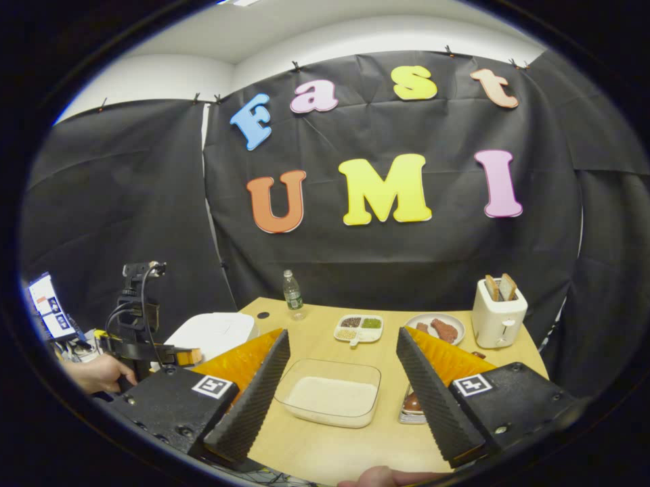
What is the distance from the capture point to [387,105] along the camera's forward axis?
2.493ft

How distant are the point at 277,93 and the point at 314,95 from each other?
0.23 metres

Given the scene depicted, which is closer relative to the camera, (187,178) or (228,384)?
(228,384)

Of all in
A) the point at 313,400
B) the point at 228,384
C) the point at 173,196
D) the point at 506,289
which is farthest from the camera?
the point at 173,196

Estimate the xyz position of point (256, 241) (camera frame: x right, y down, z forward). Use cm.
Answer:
(-35.3, -1.1, 108.8)

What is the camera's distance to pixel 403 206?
2.679ft

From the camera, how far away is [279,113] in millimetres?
934

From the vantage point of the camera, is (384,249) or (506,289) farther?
(384,249)

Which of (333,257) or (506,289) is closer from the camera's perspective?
(506,289)

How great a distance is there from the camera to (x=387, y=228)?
2.784 ft

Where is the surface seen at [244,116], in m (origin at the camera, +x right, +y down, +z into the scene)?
(-0.478, -0.832, 0.985)

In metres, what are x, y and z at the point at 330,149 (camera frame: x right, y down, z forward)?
(0.017, -0.483, 0.903)

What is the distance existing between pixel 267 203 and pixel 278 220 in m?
0.11

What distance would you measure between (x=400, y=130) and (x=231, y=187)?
0.92m

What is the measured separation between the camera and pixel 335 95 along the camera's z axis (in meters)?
0.83

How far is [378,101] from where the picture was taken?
30.32 inches

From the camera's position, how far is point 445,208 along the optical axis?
0.74 metres

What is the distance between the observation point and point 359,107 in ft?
2.66

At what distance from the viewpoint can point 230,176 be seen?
1.09 meters

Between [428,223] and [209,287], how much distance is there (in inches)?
46.20

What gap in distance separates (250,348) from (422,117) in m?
1.02

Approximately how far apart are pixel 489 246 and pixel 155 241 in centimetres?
158.4

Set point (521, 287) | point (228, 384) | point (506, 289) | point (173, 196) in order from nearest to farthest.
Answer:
1. point (228, 384)
2. point (506, 289)
3. point (521, 287)
4. point (173, 196)
